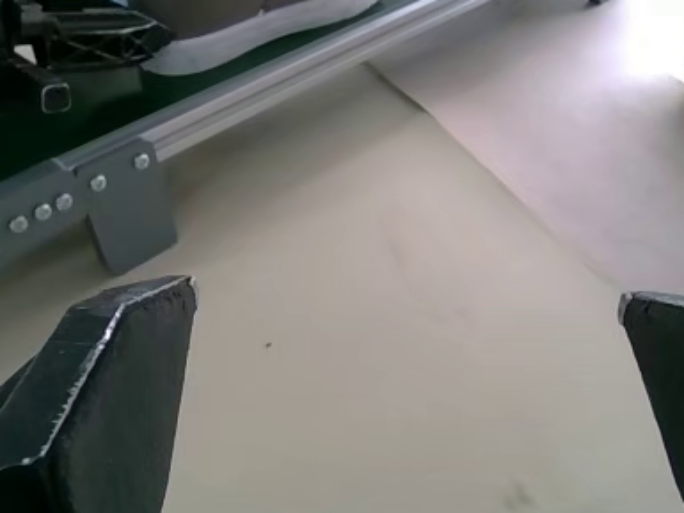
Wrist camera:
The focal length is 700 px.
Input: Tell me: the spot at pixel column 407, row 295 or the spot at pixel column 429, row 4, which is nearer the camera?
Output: the spot at pixel column 407, row 295
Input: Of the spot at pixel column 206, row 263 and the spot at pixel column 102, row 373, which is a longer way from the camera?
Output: the spot at pixel column 206, row 263
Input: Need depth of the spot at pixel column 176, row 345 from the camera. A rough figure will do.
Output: 97 mm
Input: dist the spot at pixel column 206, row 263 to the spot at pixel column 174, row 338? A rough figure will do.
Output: 276 mm
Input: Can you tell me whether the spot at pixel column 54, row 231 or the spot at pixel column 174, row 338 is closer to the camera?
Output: the spot at pixel column 174, row 338
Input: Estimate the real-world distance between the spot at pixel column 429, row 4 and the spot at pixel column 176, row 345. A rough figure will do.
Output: 387 mm
